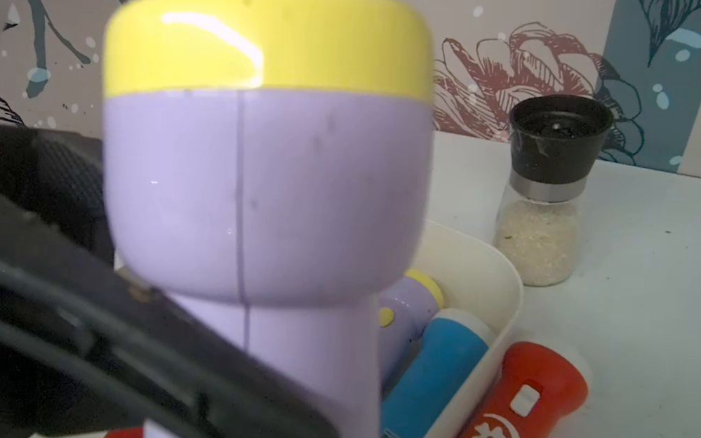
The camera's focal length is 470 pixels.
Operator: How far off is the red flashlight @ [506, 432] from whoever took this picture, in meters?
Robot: 0.286m.
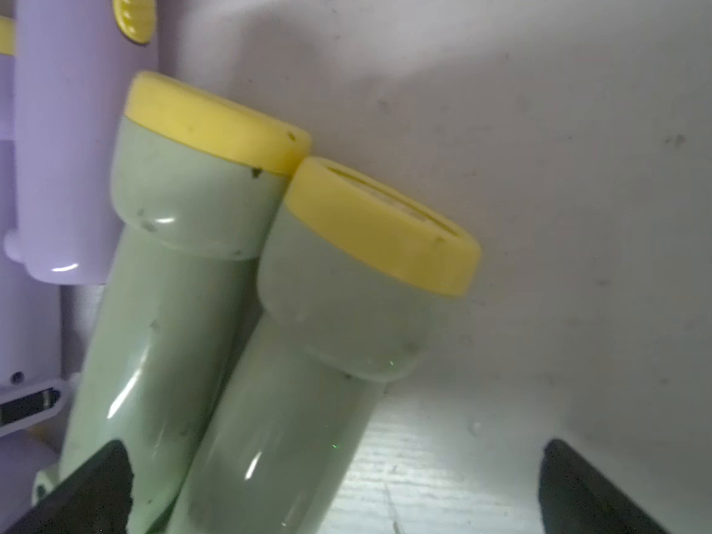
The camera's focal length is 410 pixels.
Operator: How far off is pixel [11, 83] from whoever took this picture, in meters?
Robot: 0.110m.
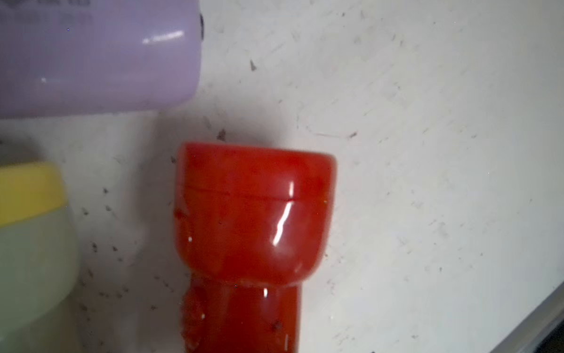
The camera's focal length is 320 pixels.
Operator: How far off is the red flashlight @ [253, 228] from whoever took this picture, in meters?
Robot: 0.071m.
